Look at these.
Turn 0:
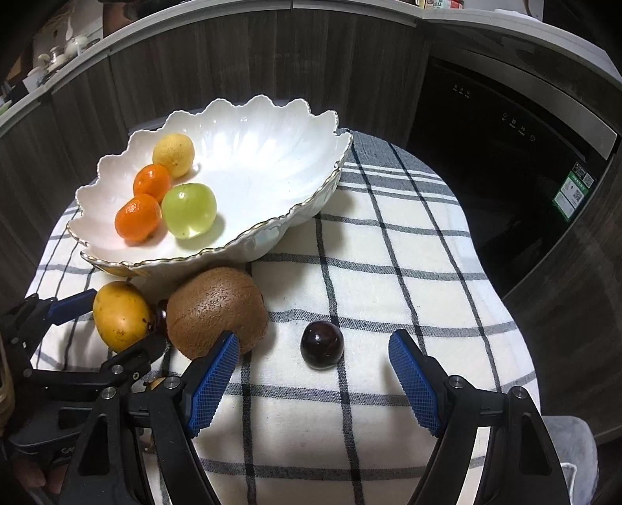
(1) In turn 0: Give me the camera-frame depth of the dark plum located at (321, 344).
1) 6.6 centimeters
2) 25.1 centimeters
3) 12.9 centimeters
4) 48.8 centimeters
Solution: 3
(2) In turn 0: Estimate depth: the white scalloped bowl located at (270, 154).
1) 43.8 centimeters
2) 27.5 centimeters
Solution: 2
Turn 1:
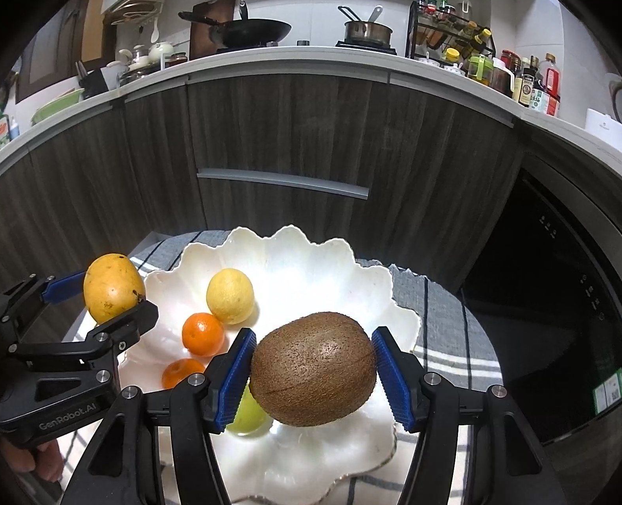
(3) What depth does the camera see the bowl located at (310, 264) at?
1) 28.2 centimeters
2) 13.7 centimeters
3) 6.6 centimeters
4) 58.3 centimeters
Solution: 1
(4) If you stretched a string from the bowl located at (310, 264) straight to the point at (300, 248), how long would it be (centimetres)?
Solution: 2.2 centimeters
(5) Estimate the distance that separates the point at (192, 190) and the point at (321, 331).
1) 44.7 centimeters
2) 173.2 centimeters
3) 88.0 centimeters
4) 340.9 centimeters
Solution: 3
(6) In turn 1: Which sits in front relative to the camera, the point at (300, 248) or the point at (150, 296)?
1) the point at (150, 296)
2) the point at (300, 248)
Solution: 1
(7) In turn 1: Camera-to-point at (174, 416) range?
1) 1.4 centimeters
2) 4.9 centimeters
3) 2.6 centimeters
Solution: 2
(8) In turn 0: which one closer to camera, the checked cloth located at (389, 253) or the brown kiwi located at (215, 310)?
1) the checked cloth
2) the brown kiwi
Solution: 2
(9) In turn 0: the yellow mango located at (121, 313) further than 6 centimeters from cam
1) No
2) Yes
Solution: 2
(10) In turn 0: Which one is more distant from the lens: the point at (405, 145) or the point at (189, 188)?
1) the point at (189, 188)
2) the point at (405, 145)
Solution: 2
